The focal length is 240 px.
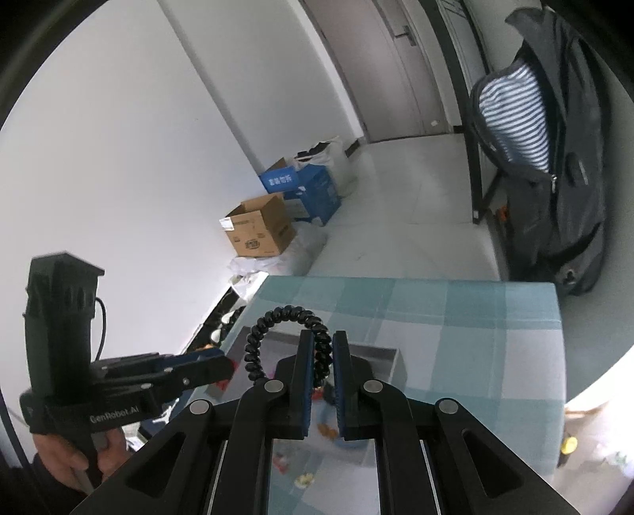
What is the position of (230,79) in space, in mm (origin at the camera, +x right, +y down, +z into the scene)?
(-529, -1103, 970)

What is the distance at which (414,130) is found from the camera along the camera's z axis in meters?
1.876

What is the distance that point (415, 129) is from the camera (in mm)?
1869

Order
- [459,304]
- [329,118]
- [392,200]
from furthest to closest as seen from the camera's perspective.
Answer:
[329,118] → [392,200] → [459,304]

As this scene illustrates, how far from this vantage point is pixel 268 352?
28.0 cm

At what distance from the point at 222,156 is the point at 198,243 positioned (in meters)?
0.450

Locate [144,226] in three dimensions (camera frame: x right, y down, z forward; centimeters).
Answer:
(-72.6, -19.4, 77.8)

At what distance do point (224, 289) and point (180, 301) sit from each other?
0.237m

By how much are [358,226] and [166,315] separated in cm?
99.6

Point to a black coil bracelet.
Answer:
(274, 321)

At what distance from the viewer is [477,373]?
18.3 cm

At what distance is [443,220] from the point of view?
0.983 m

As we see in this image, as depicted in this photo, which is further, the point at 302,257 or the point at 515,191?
the point at 302,257

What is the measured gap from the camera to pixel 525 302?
0.201 meters

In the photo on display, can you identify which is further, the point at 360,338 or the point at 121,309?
the point at 121,309

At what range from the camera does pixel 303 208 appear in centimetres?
127.0

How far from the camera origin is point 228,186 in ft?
3.556

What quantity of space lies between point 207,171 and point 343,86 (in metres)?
1.660
